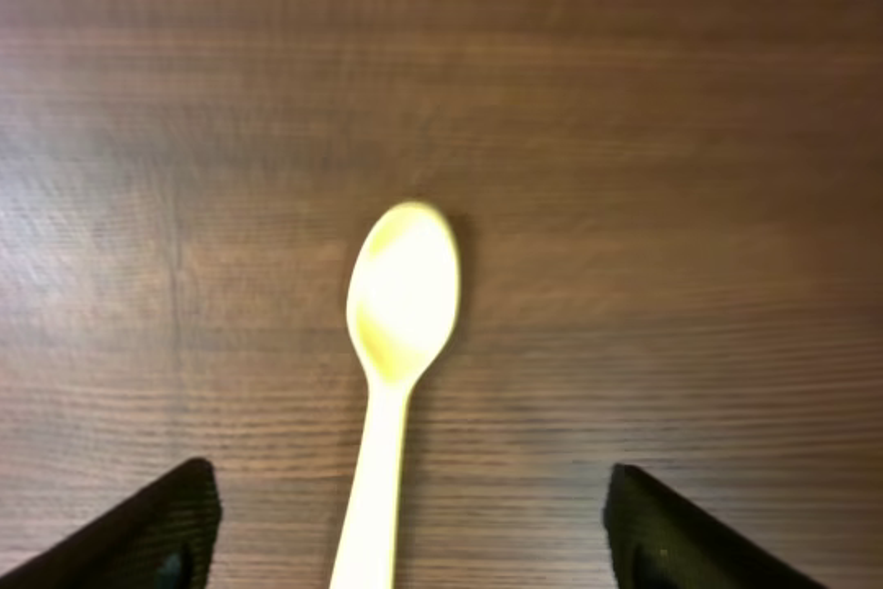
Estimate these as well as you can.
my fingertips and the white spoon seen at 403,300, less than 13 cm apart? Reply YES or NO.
YES.

